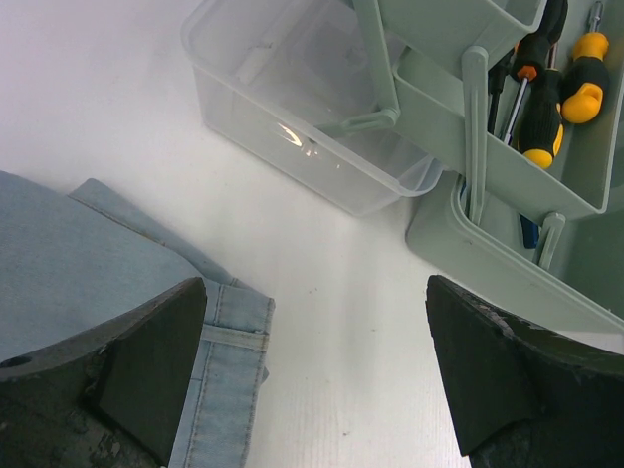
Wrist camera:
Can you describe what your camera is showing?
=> I'm looking down at a pale surface with a folded blue-grey cloth on the left, a clear plastic container at the top, and an open grey-green toolbox holding screwdrivers on the right, with my two dark gripper fingers at the bottom.
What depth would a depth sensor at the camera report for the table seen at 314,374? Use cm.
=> Approximately 33.1 cm
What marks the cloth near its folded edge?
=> A stitched hem
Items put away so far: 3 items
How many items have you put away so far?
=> I have put away 3 items so far.
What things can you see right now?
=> Cloth, clear plastic container, toolbox, screwdrivers
